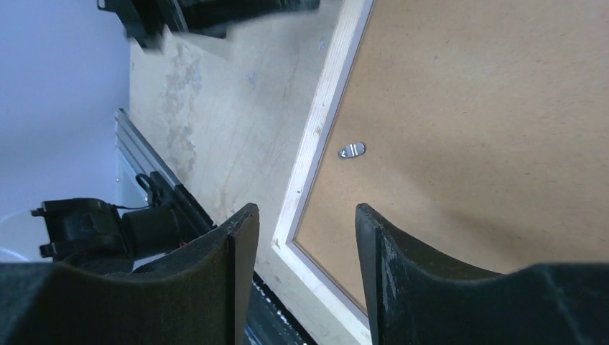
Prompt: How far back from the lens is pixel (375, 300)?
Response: Around 4.1 inches

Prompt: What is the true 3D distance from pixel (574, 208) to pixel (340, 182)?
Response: Around 4.8 inches

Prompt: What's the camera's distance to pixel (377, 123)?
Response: Around 7.3 inches

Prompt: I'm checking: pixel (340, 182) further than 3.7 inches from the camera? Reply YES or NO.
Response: YES

